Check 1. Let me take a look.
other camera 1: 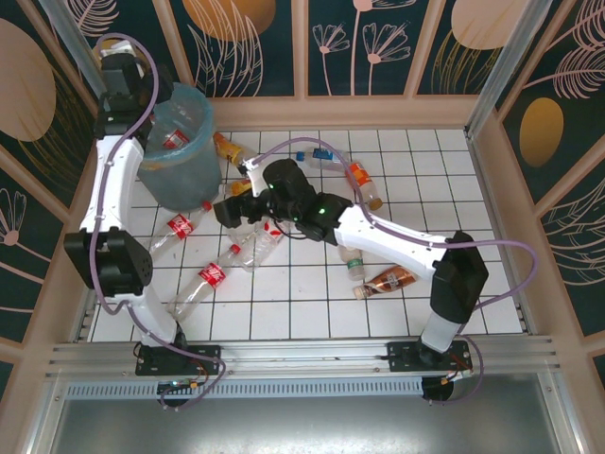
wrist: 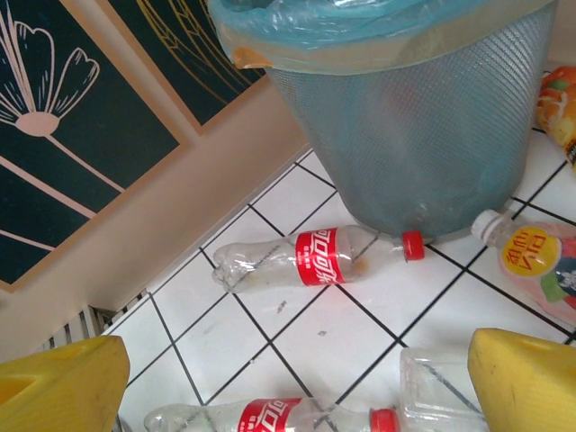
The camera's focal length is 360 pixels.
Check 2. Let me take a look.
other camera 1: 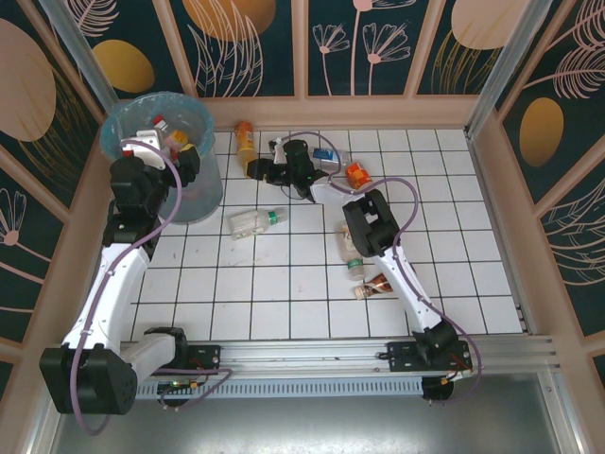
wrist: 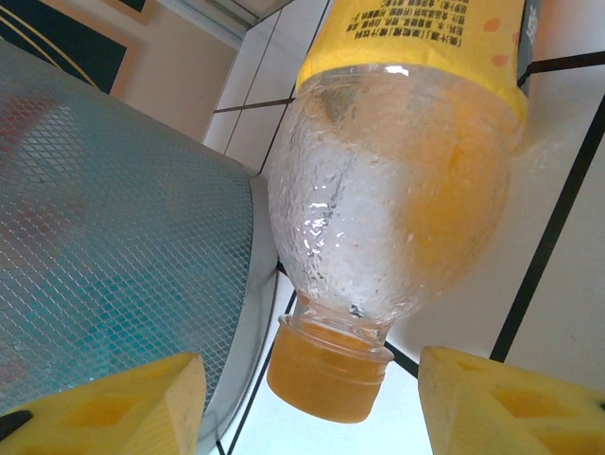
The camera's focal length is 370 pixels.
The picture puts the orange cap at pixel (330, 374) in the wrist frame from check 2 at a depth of 7.8 cm.
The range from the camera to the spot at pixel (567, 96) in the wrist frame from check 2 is 10.4 cm.
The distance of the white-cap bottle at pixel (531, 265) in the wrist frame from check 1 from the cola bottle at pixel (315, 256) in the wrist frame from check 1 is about 19.0 cm.
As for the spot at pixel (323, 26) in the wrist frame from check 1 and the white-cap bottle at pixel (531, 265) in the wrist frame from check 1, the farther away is the white-cap bottle at pixel (531, 265) in the wrist frame from check 1.
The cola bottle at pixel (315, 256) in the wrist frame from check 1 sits 37.5 cm from the camera.
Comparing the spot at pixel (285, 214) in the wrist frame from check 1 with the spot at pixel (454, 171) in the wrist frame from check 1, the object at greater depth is the spot at pixel (285, 214) in the wrist frame from check 1.
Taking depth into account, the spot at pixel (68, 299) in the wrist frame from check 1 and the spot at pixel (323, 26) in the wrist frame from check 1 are 55.9 cm apart.
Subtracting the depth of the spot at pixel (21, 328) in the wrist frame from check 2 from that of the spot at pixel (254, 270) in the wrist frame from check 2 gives 5.4 cm.
